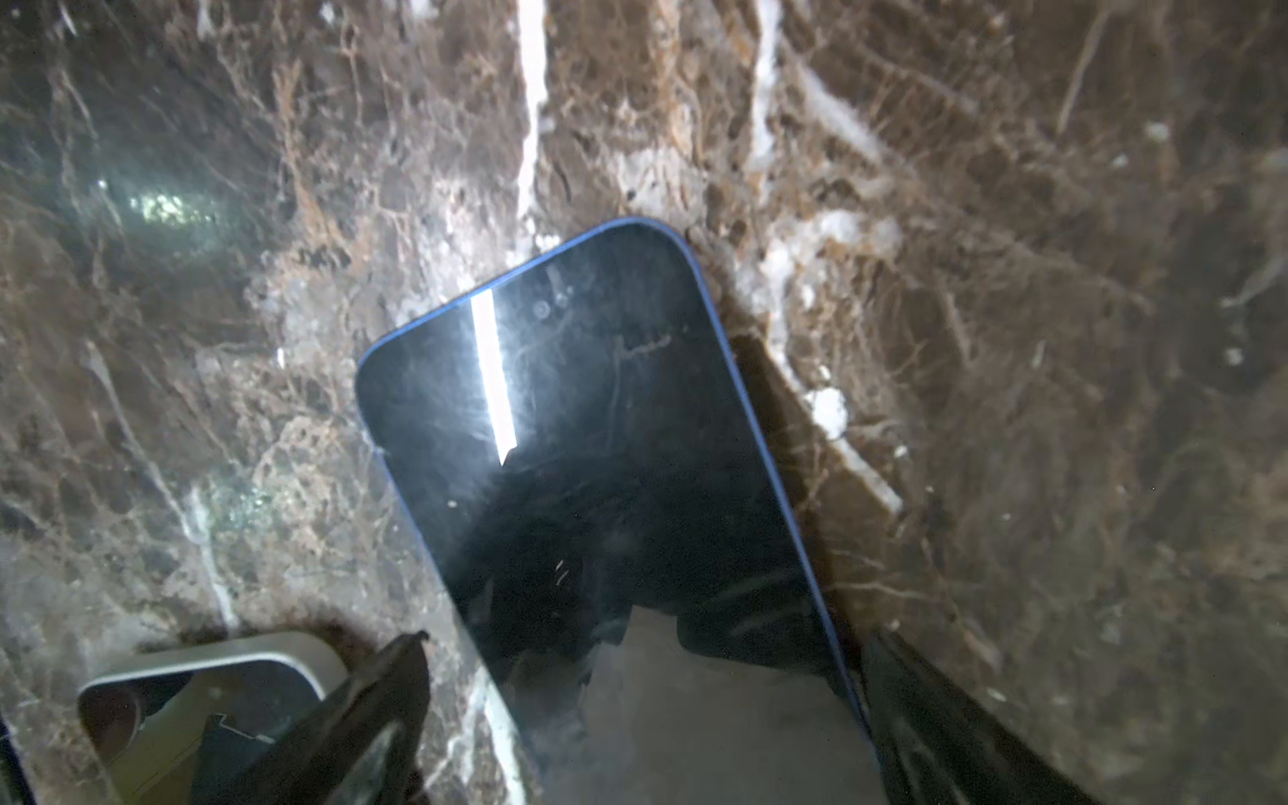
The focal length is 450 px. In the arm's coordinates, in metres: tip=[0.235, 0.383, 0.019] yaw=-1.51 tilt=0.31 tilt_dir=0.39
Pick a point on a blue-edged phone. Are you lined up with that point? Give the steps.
Blue-edged phone: pixel (592, 454)
Where the gripper would land: (641, 638)
Error right in the picture ≈ -0.010 m
Error up in the picture ≈ 0.040 m
Picture right, in the arm's axes = (cos(yaw), sin(yaw)) = (cos(-1.51), sin(-1.51)) = (0.061, -0.998)
Picture up, in the arm's axes = (-sin(yaw), cos(yaw)) = (0.998, 0.061)
Move = error right × picture right + error up × picture up = -0.010 × (0.061, -0.998) + 0.040 × (0.998, 0.061) = (0.039, 0.012) m
Target = tip + move = (0.235, 0.383) + (0.039, 0.012) = (0.274, 0.395) m
Distance to move = √(0.039² + 0.012²) = 0.041 m
Lined up (within 0.02 m)? 0.041 ≥ 0.02, so no
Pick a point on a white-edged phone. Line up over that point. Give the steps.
White-edged phone: pixel (209, 689)
Where the gripper would land: (641, 638)
Error right in the picture ≈ -0.100 m
Error up in the picture ≈ -0.014 m
Picture right, in the arm's axes = (cos(yaw), sin(yaw)) = (cos(-1.51), sin(-1.51)) = (0.061, -0.998)
Picture up, in the arm's axes = (-sin(yaw), cos(yaw)) = (0.998, 0.061)
Move = error right × picture right + error up × picture up = -0.100 × (0.061, -0.998) + (-0.014) × (0.998, 0.061) = (-0.020, 0.099) m
Target = tip + move = (0.235, 0.383) + (-0.020, 0.099) = (0.215, 0.482) m
Distance to move = √((-0.020)² + 0.099²) = 0.101 m
Lined up before moving (within 0.02 m)? 0.101 ≥ 0.02, so no
